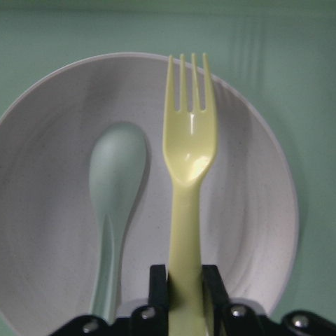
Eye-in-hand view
[request] depth of the fork at (189, 153)
A rough figure will do.
[reply] 0.16 metres
[request] Straight-line distance, the surface at (318, 83) to the surface at (227, 231)? A rough figure will do.
[reply] 0.11 metres
[request] Estimate how far from the lens the surface at (137, 214) is. A rough figure will do.
[reply] 0.21 metres
[request] So how far is the fork at (189, 153) from the surface at (280, 39)? A rough figure will do.
[reply] 0.10 metres
[request] From this vantage point, how far off is the plate at (32, 211)? A rough figure will do.
[reply] 0.21 metres
[request] Say how far the plate at (32, 211) is from the surface at (94, 142). A rough figure will do.
[reply] 0.06 metres
[request] Would you say the surface at (94, 142) lies more than 0.4 metres from where the camera is? Reply YES or NO.
[reply] NO
